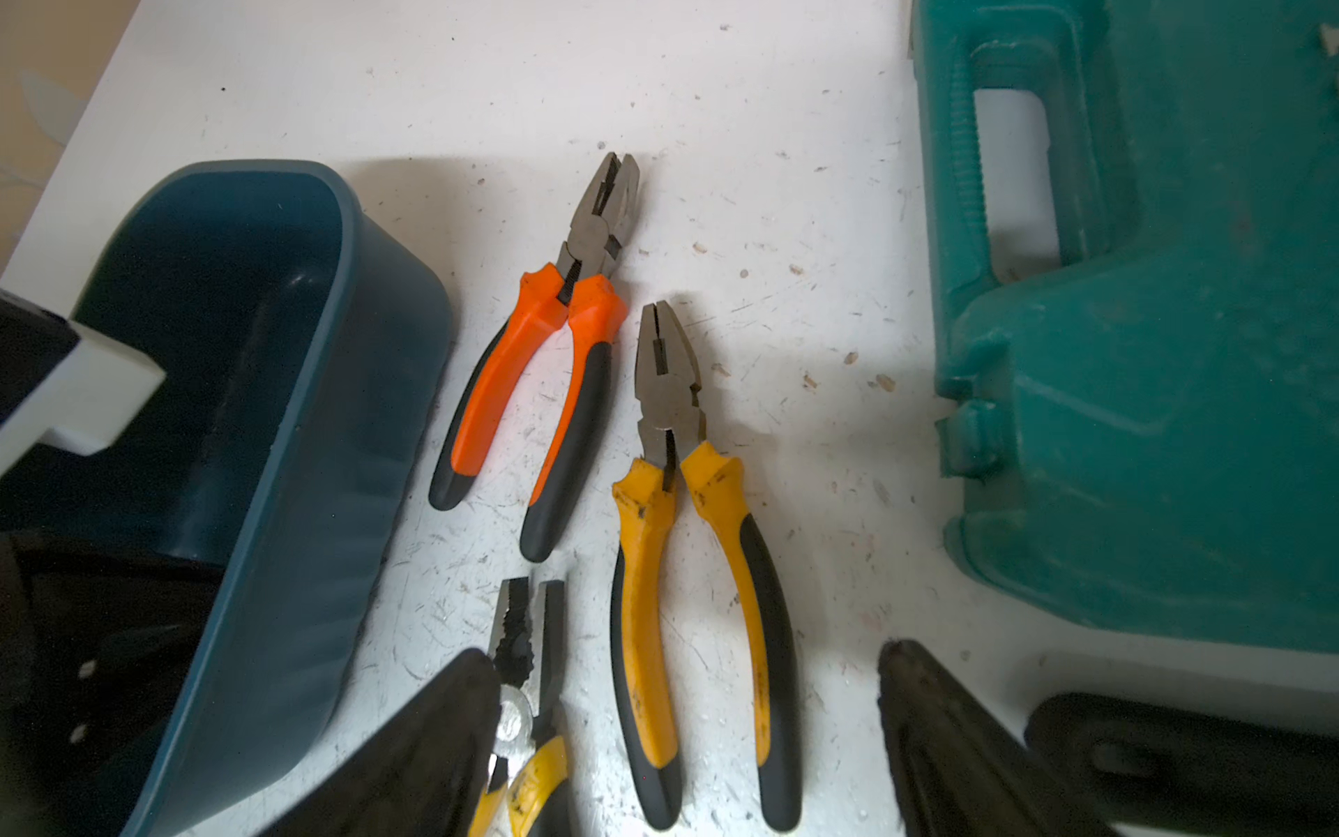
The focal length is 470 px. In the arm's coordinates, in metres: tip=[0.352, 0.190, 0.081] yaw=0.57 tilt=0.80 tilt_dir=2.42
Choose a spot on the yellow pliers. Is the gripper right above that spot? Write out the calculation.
Yellow pliers: pixel (671, 428)
Going straight down, the gripper lands at: (740, 632)
Offset right in the picture ~ -0.019 m
Offset up in the picture ~ 0.065 m
Picture right, in the arm's axes = (cos(yaw), sin(yaw)) = (cos(0.57), sin(0.57)) = (0.842, 0.540)
Picture up, in the arm's axes = (-sin(yaw), cos(yaw)) = (-0.540, 0.842)
Move = offset right * picture right + offset up * picture up = -0.019 * (0.842, 0.540) + 0.065 * (-0.540, 0.842) = (-0.051, 0.044) m
Target = tip + move = (0.352, 0.190) + (-0.051, 0.044) = (0.301, 0.234) m
Length of the move = sqrt((-0.051)**2 + 0.044**2) = 0.067 m
Lined up (within 0.02 m)? 0.067 >= 0.02, so no
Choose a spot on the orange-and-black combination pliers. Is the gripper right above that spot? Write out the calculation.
Orange-and-black combination pliers: pixel (569, 294)
Going straight down, the gripper lands at: (740, 632)
Offset right in the picture ~ -0.067 m
Offset up in the picture ~ 0.126 m
Picture right, in the arm's axes = (cos(yaw), sin(yaw)) = (cos(0.57), sin(0.57)) = (0.842, 0.540)
Picture up, in the arm's axes = (-sin(yaw), cos(yaw)) = (-0.540, 0.842)
Move = offset right * picture right + offset up * picture up = -0.067 * (0.842, 0.540) + 0.126 * (-0.540, 0.842) = (-0.124, 0.070) m
Target = tip + move = (0.352, 0.190) + (-0.124, 0.070) = (0.228, 0.260) m
Length of the move = sqrt((-0.124)**2 + 0.070**2) = 0.142 m
Lined up (within 0.02 m)? 0.142 >= 0.02, so no
